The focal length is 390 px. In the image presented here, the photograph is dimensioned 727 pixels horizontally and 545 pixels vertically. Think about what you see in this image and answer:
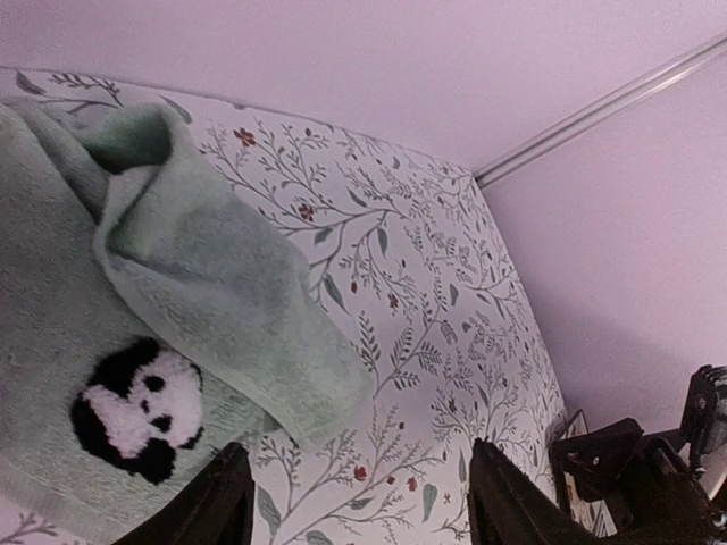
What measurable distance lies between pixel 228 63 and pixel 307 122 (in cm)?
11.3

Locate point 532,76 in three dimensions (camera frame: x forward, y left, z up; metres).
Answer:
(0.411, -0.214, 0.237)

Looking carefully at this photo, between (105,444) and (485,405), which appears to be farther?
(485,405)

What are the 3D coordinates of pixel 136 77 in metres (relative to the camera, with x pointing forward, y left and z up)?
(0.213, 0.152, 0.129)

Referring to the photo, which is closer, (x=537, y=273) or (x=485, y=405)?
(x=485, y=405)

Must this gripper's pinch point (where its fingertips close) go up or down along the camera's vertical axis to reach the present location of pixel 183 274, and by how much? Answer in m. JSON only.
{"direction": "up", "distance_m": 0.049}

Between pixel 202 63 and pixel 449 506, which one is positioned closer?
pixel 202 63

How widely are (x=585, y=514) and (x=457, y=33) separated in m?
0.71

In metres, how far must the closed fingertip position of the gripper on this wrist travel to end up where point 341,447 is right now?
0.15

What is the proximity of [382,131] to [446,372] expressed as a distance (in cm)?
27.6

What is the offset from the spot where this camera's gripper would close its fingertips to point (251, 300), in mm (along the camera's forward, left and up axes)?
(80, 50, 36)

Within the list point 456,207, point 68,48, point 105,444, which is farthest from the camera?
point 456,207

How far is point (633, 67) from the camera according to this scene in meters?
0.45

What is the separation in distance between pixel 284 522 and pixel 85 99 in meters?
0.27

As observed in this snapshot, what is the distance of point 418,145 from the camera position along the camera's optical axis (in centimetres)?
50.2

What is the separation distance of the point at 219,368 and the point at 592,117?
26.85 inches

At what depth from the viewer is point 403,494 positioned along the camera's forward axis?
0.25 meters

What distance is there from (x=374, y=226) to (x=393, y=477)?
8.55 inches

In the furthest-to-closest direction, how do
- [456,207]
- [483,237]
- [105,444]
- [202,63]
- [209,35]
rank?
[483,237], [456,207], [202,63], [209,35], [105,444]

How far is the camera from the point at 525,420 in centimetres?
44.5

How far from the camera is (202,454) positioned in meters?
0.15

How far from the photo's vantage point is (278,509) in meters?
0.18

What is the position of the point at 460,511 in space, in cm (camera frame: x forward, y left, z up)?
(28.3, -8.7, -21.2)

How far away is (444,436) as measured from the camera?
30.9 cm

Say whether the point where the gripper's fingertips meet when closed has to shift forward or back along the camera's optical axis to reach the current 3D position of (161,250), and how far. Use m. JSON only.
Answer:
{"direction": "forward", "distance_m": 0.049}

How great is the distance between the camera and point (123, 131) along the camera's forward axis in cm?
15.6

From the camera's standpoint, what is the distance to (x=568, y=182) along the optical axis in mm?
613
